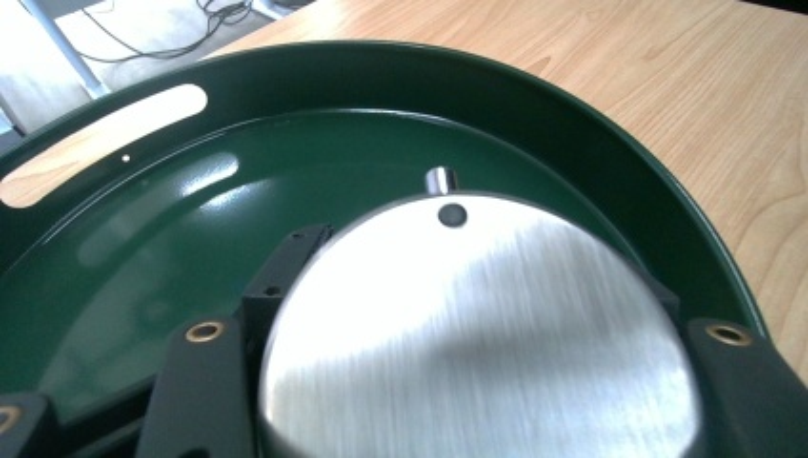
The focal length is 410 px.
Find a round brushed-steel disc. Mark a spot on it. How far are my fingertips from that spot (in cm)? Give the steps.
Where the fingertips would meet: at (441, 253), depth ≈ 11.2 cm
Round brushed-steel disc: at (475, 340), depth ≈ 6.3 cm
Ahead = object depth - fingertip depth = 6.3 - 11.2 = -4.9 cm
Right of the fingertips ≈ 0.1 cm
Down from the fingertips ≈ 1.0 cm
Distance = √(ahead² + right² + down²) = √((-4.9)² + 0.1² + 1.0²) = 5.0 cm
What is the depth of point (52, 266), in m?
0.20
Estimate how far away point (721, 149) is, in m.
0.22
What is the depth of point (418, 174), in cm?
22.4
